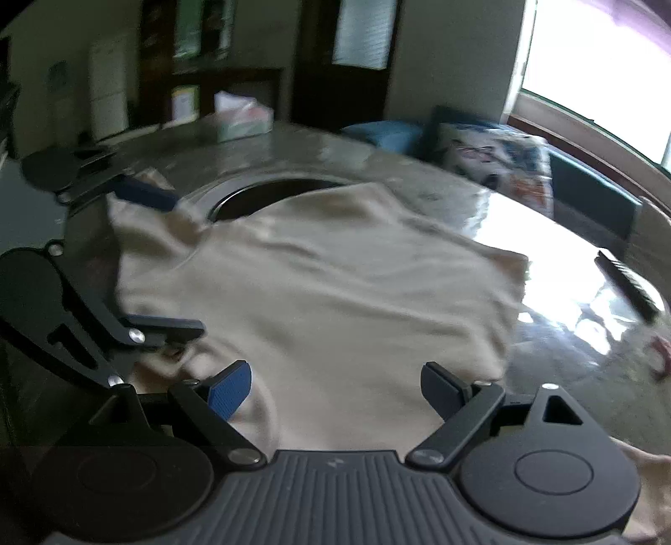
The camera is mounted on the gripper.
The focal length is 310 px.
From the camera's point of view, which is nearer: the spot at (135,72) or the spot at (100,403)? Use a full sentence.
Of the spot at (100,403) and the spot at (135,72), the one nearer the lens is the spot at (100,403).

How far off is the spot at (484,349) from the spot at (357,322)? Use a full sentence.
The distance from the spot at (357,322) to the spot at (484,349) is 10.9 centimetres.

Does the spot at (131,360) appear deeper in the image than the spot at (484,349)? (yes/no)
No.

Quick one: the spot at (183,99) nearer the lens than the spot at (357,322)? (yes/no)
No.

What depth would a depth sensor at the camera report for the spot at (409,144)? Use a full sentence.
The photo places the spot at (409,144) at a depth of 150.7 centimetres.

